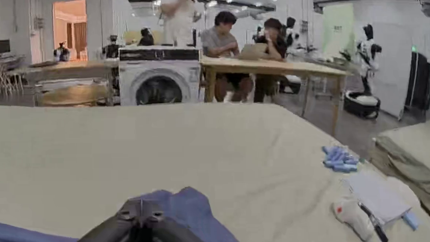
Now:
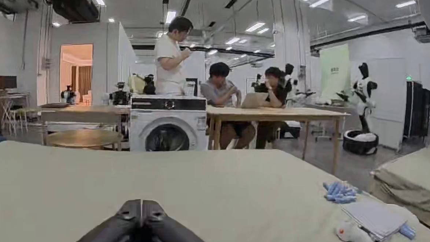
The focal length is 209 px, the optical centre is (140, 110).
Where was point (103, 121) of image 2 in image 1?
[96, 76]
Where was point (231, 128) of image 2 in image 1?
[227, 80]
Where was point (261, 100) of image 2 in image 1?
[260, 52]
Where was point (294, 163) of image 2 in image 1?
[293, 121]
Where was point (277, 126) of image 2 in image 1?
[277, 79]
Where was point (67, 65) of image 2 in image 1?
[61, 23]
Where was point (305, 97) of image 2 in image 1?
[306, 52]
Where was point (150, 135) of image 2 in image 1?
[140, 88]
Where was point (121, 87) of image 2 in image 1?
[113, 40]
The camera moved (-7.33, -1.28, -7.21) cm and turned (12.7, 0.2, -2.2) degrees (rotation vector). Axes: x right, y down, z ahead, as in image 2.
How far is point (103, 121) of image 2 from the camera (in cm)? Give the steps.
Same point in image 1: (96, 76)
Lens distortion: small
Corrected for the turn = (96, 76) rotated by (-12.7, -0.2, 2.2) degrees = (96, 121)
Disparity in x = 96 - 103 = -7 px, too small to triangulate
Depth by eye ≈ 172.9 cm
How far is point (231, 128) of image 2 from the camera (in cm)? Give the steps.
Same point in image 1: (227, 80)
Lens distortion: too large to triangulate
Depth by eye ≈ 221.3 cm
